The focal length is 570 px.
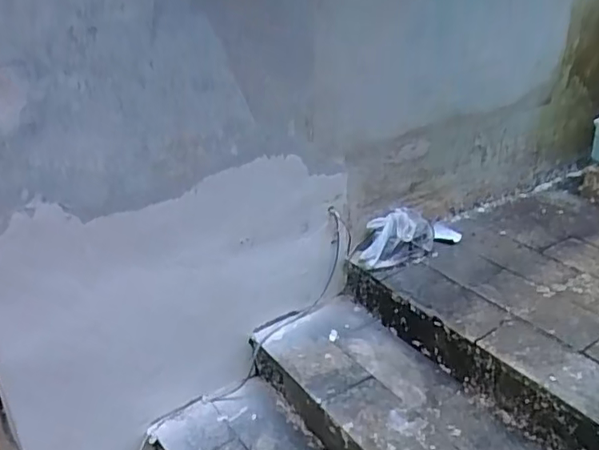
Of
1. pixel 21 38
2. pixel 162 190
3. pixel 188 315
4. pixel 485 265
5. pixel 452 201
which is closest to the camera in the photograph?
pixel 21 38

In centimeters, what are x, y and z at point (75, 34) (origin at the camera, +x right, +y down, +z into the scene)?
(-38.2, -32.5, 98.2)

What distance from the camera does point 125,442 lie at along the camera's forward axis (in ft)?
4.629

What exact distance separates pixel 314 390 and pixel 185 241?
0.476m

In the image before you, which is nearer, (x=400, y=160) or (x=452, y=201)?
(x=400, y=160)

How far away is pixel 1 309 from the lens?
1.137 meters

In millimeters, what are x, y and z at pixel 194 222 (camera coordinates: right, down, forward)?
(-244, -6, 1342)

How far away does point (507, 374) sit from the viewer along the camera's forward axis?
50.41 inches

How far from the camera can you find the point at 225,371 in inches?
61.71

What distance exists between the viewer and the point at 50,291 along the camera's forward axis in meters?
1.151

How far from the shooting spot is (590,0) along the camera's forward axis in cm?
233.3

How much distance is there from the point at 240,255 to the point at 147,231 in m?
0.290

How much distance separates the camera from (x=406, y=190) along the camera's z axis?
1913 mm

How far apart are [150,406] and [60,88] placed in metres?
0.816

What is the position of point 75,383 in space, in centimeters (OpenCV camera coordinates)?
(-50.6, 35.9, 130.2)

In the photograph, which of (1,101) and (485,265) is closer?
(1,101)

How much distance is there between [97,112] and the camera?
3.462ft

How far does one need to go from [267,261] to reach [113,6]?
78.3 cm

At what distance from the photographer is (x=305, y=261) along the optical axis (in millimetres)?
1620

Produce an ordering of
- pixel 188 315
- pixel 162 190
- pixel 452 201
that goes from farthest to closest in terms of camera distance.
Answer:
pixel 452 201 > pixel 188 315 > pixel 162 190

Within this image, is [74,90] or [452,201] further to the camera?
[452,201]

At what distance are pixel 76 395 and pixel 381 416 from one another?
27.45 inches

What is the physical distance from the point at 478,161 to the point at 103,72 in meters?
1.497
